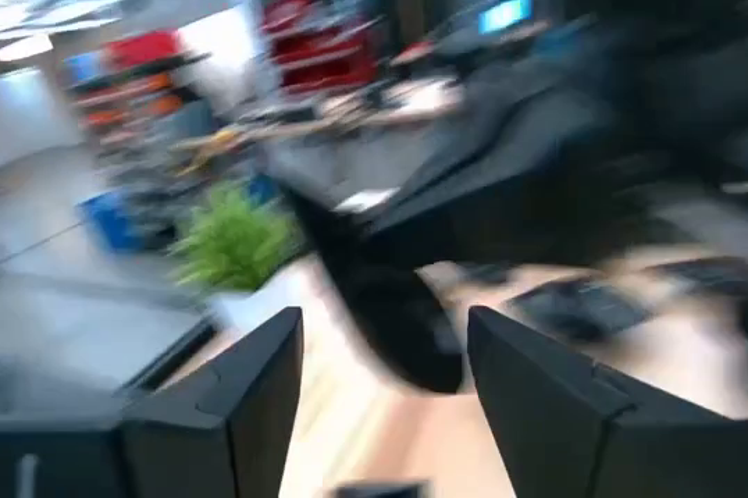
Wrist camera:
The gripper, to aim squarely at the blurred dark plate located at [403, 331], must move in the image down.
